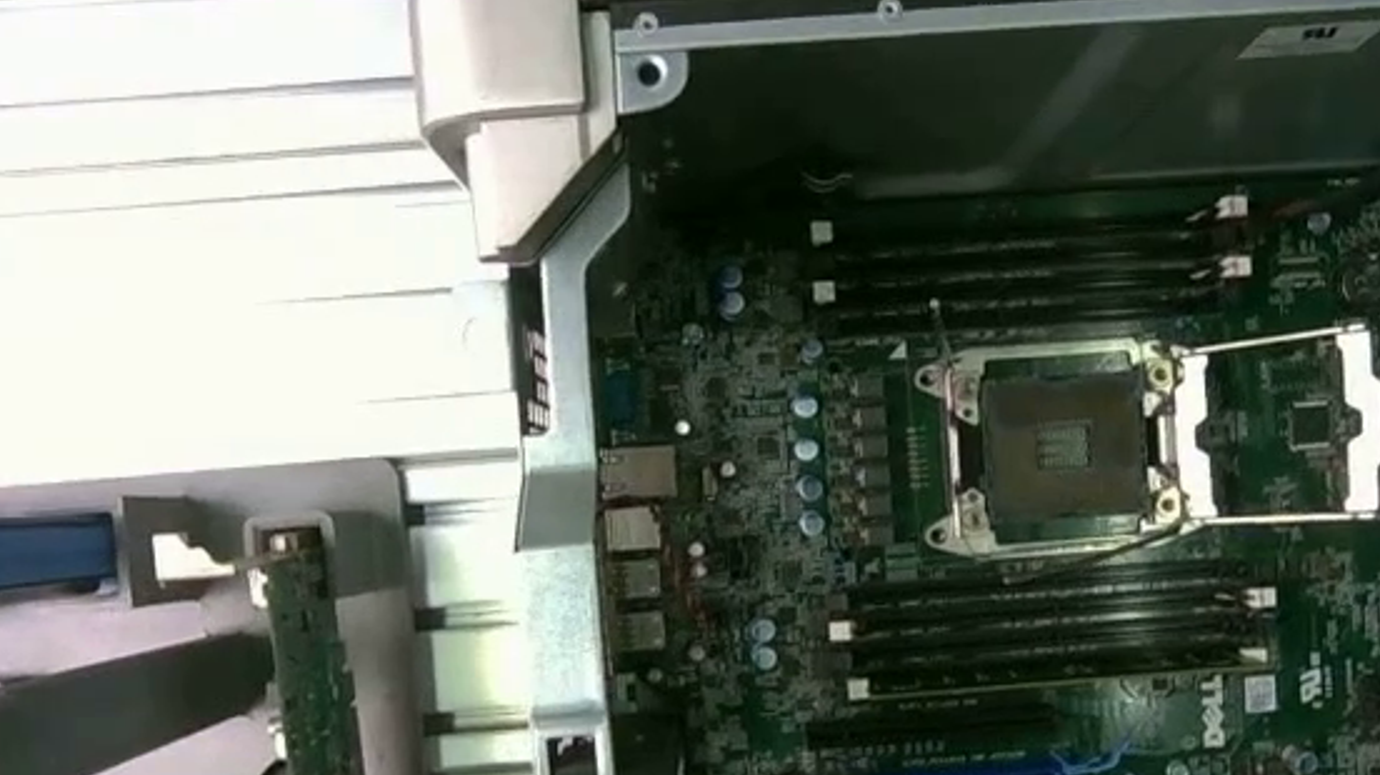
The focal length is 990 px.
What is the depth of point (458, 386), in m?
0.369
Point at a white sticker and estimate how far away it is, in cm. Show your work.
Pixel: (1323, 36)
Edges: (1250, 44), (1377, 34)
Size in pixels = sqrt((1377 - 1250)^2 + (44 - 34)^2) = 127 px
Actual size ≈ 3.1 cm
Depth = focal length * actual size / size in pixels = 990 * 3.1 / 127 = 24.2 cm
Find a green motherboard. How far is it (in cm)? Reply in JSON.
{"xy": [913, 568], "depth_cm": 35.4}
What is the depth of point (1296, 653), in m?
0.358
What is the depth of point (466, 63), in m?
0.200
